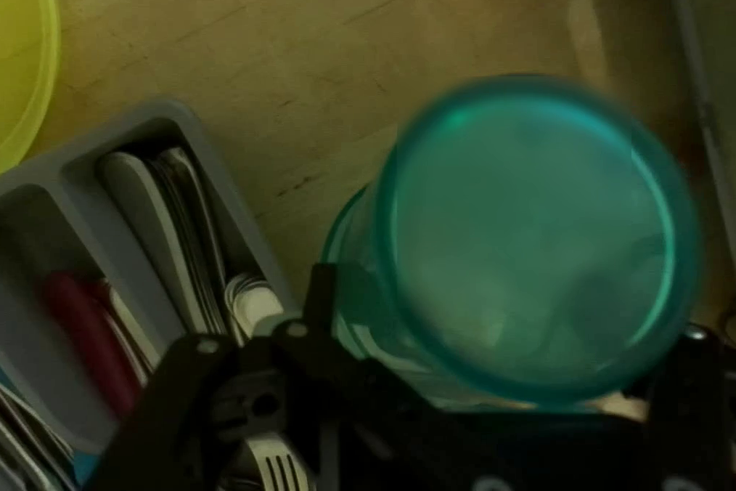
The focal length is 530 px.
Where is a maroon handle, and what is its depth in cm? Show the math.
Pixel: (77, 310)
Endpoints: (77, 352), (111, 330)
Span in pixels = √((111 − 77)² + (352 − 330)²) = 40 px
Real span ≈ 2.0 cm
Distance from the camera = focal length × real span ÷ span in pixels = 530 × 2.0 ÷ 40 = 26.5 cm
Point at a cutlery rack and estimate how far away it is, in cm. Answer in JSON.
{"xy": [35, 223], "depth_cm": 24.1}
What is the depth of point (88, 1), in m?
0.22
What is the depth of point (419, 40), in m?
0.23
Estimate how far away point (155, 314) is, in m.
0.22
